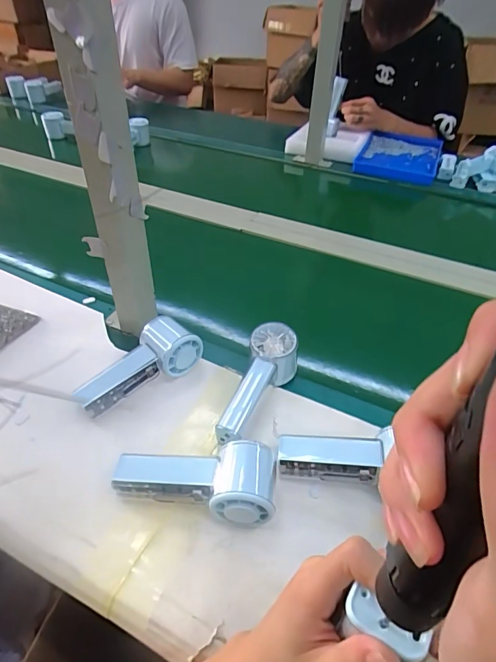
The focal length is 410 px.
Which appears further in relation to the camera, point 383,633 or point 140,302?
point 140,302

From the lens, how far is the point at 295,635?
226mm

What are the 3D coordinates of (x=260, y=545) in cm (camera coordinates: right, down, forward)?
(1.1, 19.3, 37.1)

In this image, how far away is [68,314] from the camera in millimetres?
578

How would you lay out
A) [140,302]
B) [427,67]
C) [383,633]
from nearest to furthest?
[383,633] → [140,302] → [427,67]

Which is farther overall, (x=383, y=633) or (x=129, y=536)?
(x=129, y=536)

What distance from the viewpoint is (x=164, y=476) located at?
379 mm

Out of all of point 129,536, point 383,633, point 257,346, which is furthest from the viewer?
point 257,346

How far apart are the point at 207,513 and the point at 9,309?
0.383 metres

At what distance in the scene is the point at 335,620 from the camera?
0.761 ft

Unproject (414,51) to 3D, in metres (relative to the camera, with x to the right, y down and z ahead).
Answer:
(0.428, -0.719, 1.047)

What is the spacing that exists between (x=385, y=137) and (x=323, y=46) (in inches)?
11.78

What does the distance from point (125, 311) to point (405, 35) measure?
0.990 metres

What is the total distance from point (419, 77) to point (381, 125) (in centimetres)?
15.9

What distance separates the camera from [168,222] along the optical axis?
0.729 meters

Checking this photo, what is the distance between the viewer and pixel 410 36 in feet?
3.295

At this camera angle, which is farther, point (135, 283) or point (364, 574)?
point (135, 283)

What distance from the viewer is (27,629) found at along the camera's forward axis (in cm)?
83.6

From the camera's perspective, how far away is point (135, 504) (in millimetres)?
391

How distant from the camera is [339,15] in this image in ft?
2.861

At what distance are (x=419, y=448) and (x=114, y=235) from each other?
0.422 m

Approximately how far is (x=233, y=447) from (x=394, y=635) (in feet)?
0.679

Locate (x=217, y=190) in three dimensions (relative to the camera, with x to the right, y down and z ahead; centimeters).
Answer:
(-9.3, -43.2, 126.0)
